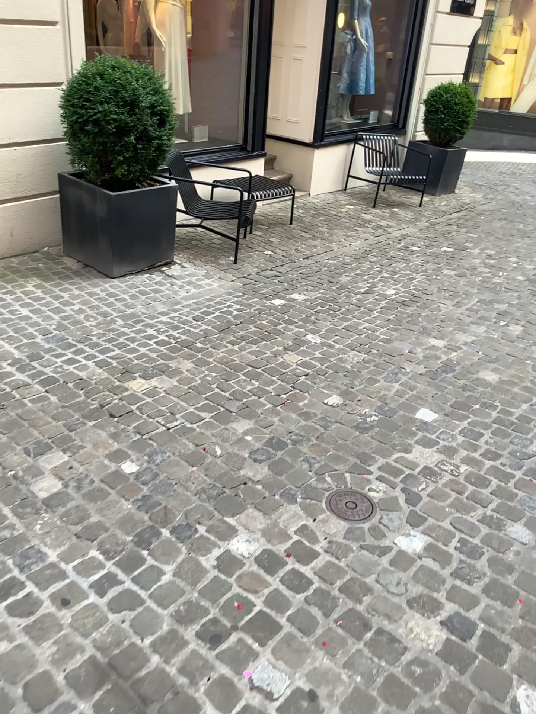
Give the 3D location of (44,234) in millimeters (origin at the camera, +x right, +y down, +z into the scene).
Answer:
(-1676, -868, 4477)

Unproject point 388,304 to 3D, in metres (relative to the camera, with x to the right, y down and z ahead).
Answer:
(0.85, -0.32, 4.16)

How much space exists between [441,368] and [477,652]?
182cm

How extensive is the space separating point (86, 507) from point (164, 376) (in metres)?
1.02

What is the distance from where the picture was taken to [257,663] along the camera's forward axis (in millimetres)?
1591

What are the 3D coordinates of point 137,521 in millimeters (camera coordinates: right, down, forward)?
(-451, 598, 2059)

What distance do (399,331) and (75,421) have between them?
6.70 ft

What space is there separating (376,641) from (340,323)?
2.36 meters

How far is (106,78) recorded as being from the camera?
3.83 metres

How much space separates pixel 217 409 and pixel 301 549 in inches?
37.2

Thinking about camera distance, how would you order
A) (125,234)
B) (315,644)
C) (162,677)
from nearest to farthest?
1. (162,677)
2. (315,644)
3. (125,234)

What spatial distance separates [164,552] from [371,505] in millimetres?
768

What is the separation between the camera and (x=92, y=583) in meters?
1.81

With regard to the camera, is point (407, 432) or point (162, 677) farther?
point (407, 432)

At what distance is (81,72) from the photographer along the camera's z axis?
12.8 ft

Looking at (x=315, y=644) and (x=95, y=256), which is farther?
(x=95, y=256)

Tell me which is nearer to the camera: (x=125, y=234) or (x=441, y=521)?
(x=441, y=521)

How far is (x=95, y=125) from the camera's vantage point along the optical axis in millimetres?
3854

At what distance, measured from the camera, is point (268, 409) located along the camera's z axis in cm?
279

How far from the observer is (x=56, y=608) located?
173 cm

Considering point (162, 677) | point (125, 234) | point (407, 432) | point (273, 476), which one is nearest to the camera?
point (162, 677)

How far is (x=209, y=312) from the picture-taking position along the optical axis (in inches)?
152

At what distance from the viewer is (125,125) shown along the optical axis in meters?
3.89
